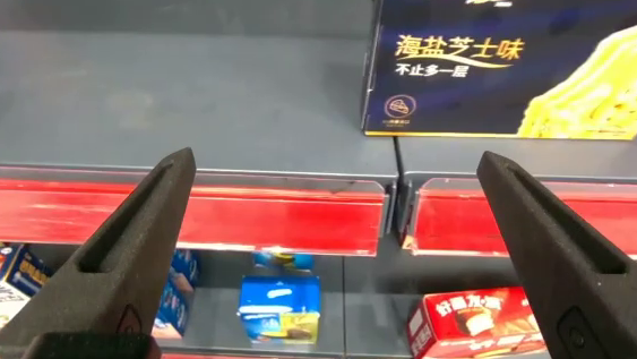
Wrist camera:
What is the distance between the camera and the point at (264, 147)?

roughly 0.22 meters

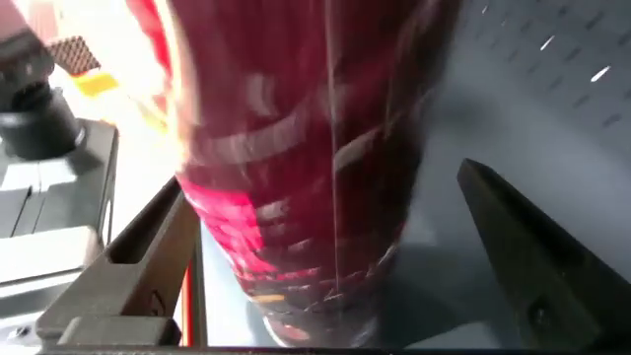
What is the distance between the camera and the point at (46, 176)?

roughly 0.39 meters

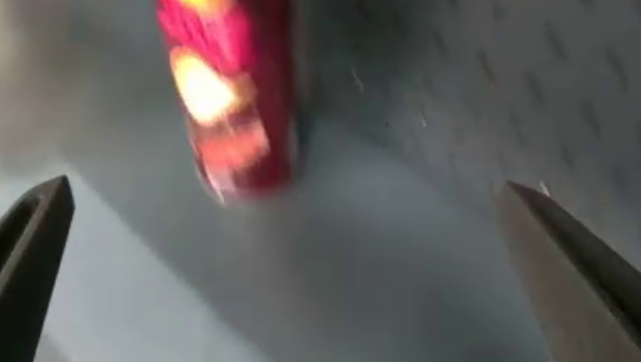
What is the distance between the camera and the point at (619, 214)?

roughly 0.29 meters

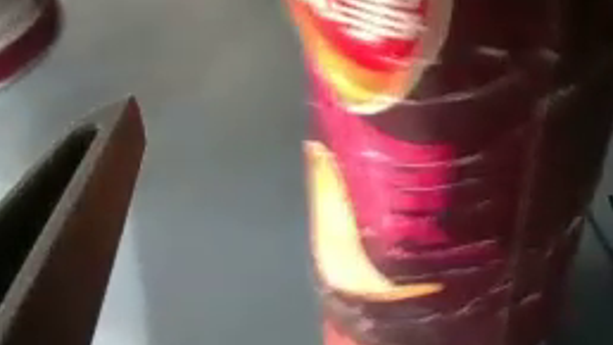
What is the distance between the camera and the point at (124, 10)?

roughly 0.38 meters

